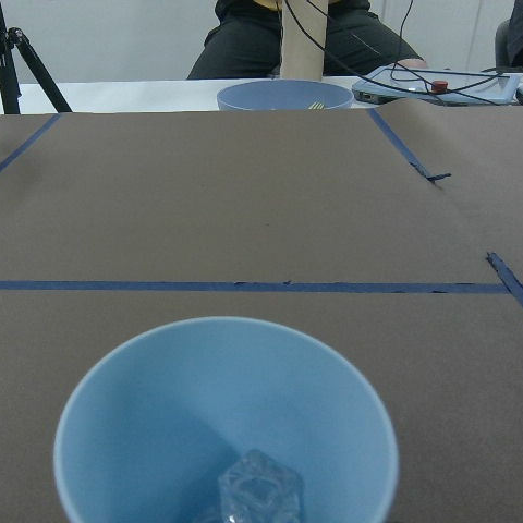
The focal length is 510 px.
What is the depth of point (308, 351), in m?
0.139
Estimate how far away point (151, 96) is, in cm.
113.9
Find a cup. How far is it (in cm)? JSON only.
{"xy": [221, 425], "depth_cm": 16.2}
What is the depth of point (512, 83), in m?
1.006
